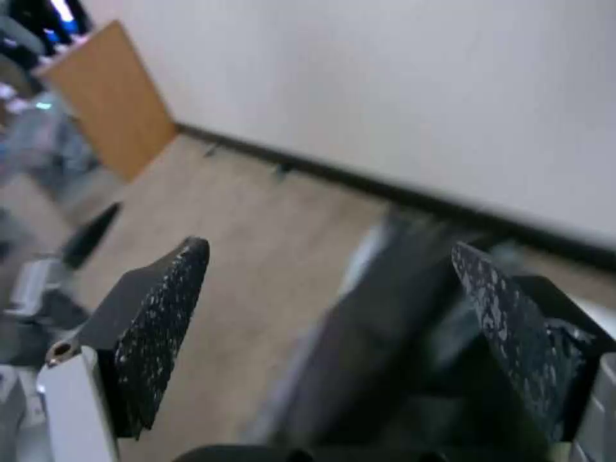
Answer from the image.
What depth would a depth sensor at the camera report for pixel (417, 103)? [millimeters] Format: JSON
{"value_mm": 538}
Of pixel (308, 49) and pixel (241, 100), which lies nearer to the camera? Format: JSON
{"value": "pixel (308, 49)"}
Pixel (483, 122) to pixel (417, 103), how far? [millimeters] Format: JSON
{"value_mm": 108}
Less than 700 mm between the lens and pixel (215, 215)? Format: JSON
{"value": false}
Am I right that pixel (394, 31) is closer to the camera than pixel (358, 66), or not? Format: JSON
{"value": true}
In this picture, how far from the camera is pixel (483, 122)? [millimeters] Format: JSON
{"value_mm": 480}
Report the point-to-point distance between pixel (215, 215) and pixel (241, 100). [millimeters] Format: JSON
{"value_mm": 314}
